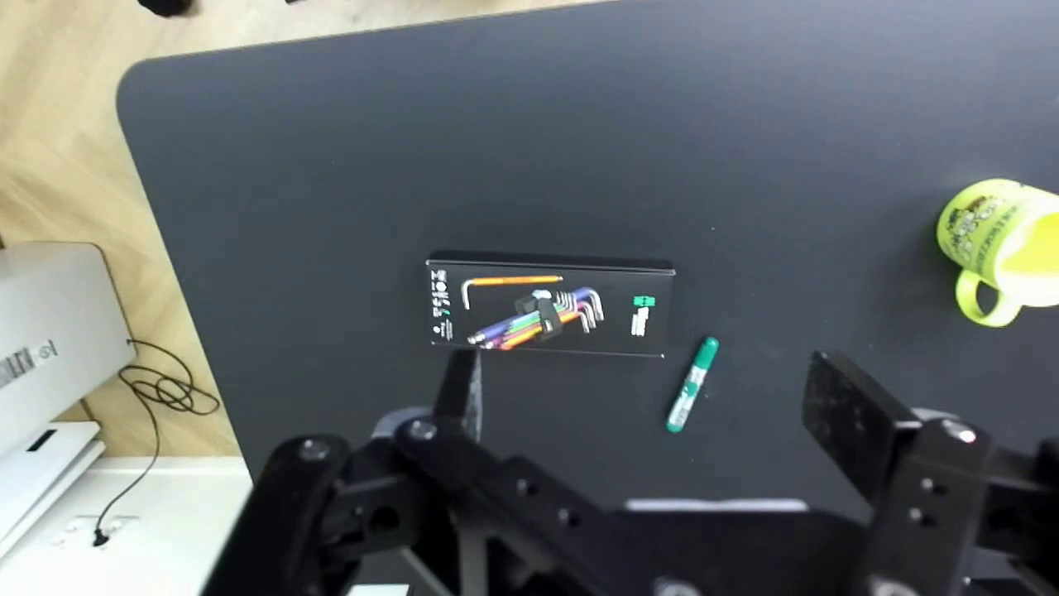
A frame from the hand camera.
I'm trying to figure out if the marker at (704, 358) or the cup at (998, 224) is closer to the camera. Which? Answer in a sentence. For the marker at (704, 358) versus the cup at (998, 224), closer to the camera is the cup.
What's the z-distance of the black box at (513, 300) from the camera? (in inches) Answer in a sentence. Measured from the camera, the black box at (513, 300) is 24.0 in away.
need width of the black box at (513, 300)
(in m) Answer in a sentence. To fit around the black box at (513, 300), the fingers should spread 0.095 m.
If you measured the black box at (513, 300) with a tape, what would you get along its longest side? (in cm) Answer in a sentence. Based on the photo, the length of the black box at (513, 300) is estimated at 24.0 cm.
